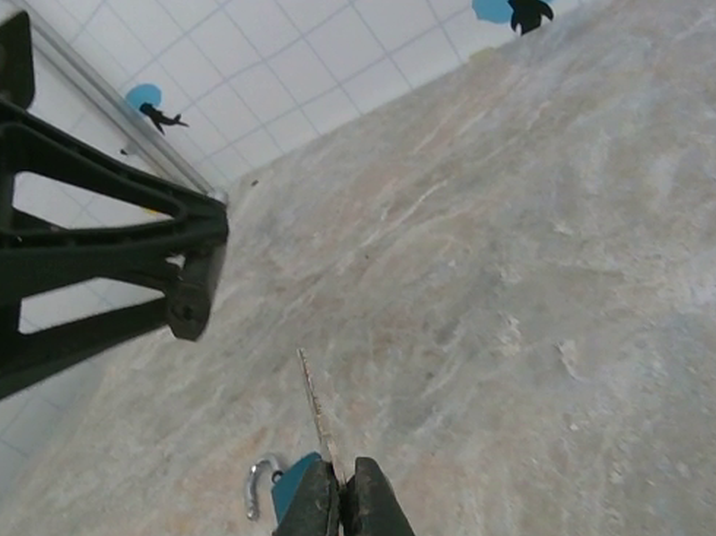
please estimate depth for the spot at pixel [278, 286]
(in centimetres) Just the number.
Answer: 52.0
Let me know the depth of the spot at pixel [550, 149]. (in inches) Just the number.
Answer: 15.9
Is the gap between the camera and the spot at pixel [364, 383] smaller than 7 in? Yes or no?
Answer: No.
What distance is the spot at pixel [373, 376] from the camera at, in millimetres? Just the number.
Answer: 355
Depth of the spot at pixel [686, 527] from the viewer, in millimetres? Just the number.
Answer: 199
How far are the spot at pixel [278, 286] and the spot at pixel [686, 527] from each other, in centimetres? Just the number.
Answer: 37.8
